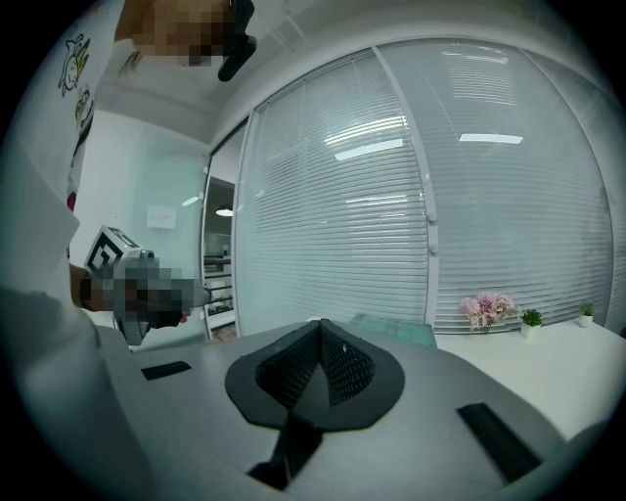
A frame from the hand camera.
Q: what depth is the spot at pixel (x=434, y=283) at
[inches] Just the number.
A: 14.7
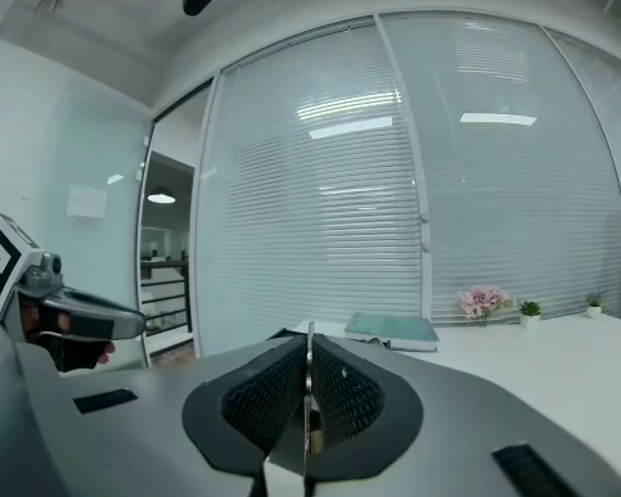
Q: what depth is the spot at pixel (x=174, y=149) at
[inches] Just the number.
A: 67.6
